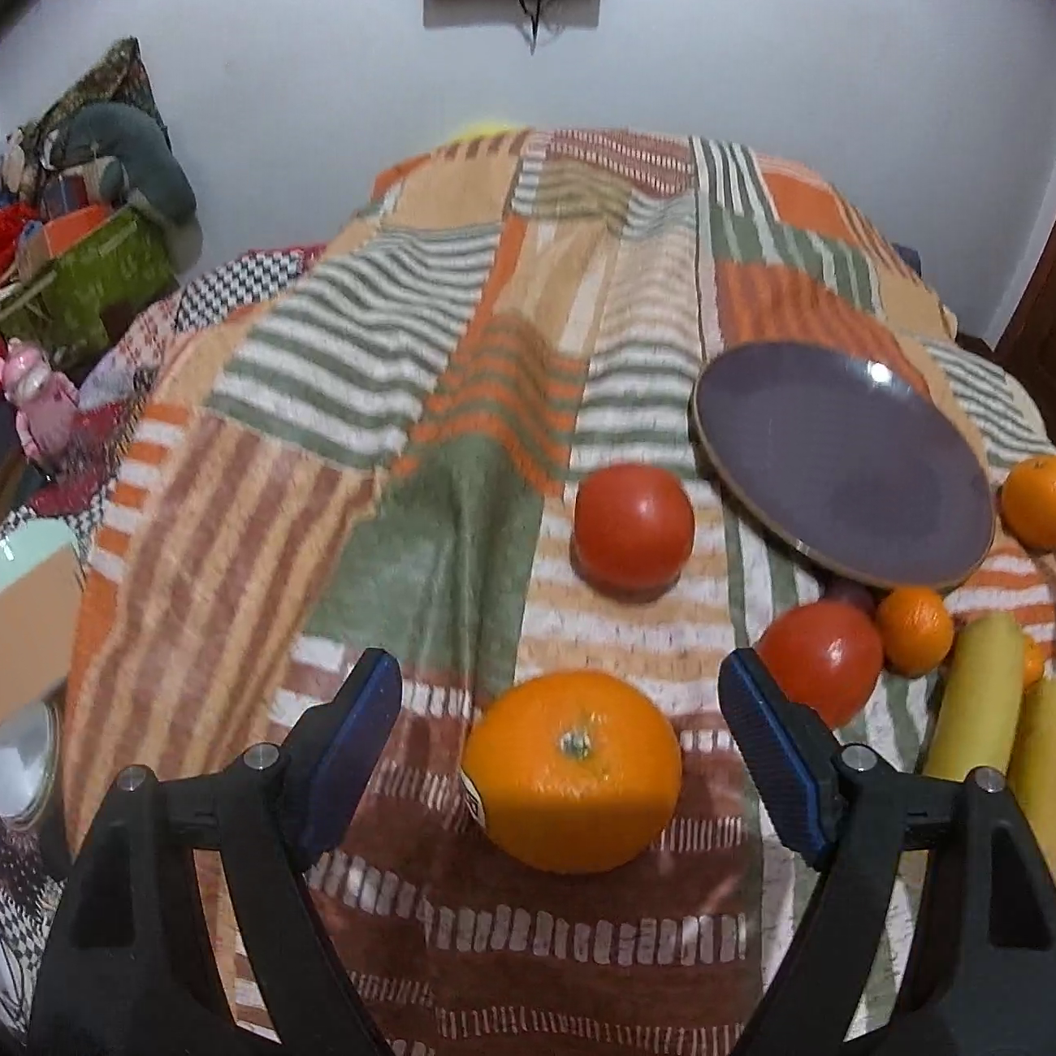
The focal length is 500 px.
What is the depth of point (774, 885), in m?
0.12
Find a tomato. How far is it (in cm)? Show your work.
Pixel: (634, 522)
Edges: (629, 593), (638, 465)
Span in the image = sqrt((638 - 629)**2 + (593 - 465)**2) = 128 px
True span ~ 4.9 cm
Depth = focal length * true span / span in the image = 500 * 4.9 / 128 = 19.1 cm
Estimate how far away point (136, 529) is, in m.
0.17
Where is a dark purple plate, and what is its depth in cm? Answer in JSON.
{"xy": [846, 464], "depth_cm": 24.8}
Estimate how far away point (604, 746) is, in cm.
12.0
